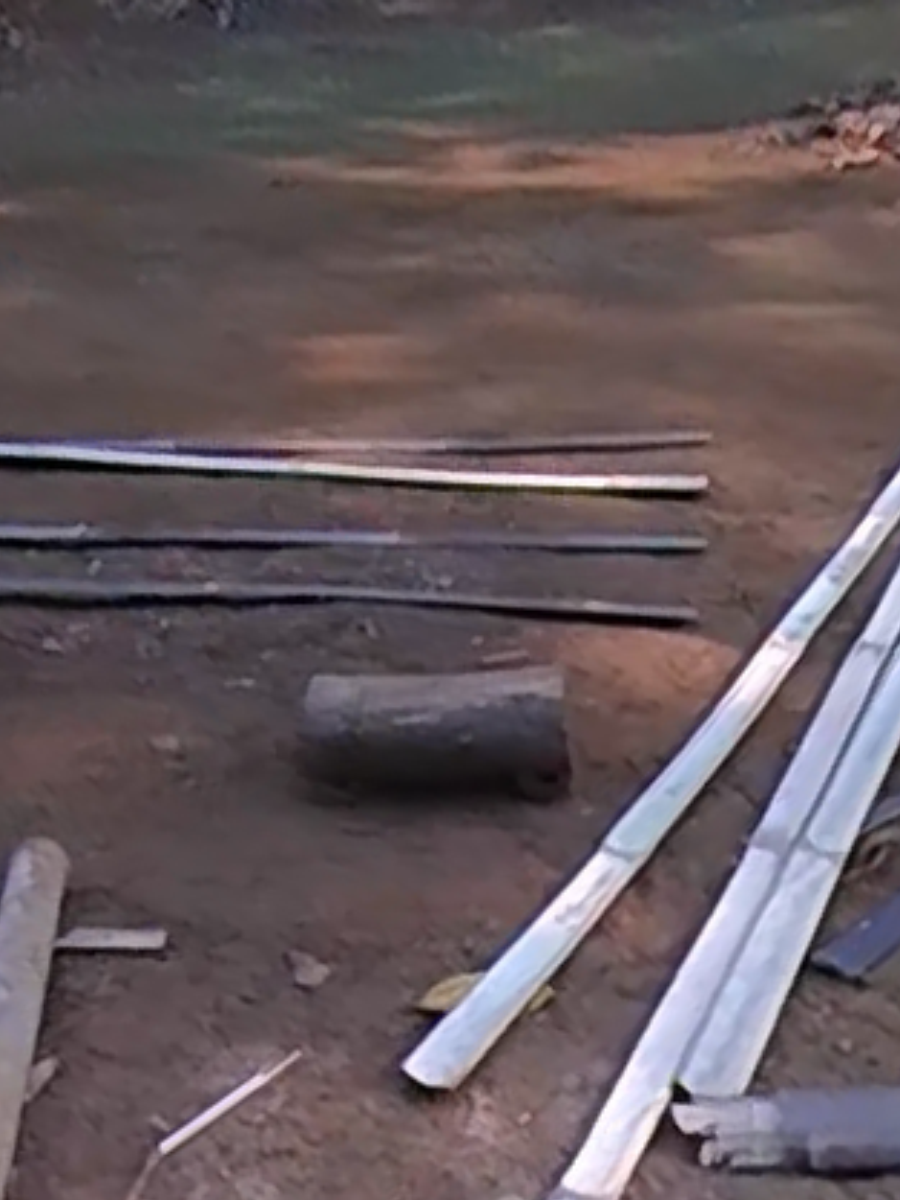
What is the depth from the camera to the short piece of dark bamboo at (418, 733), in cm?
178.9
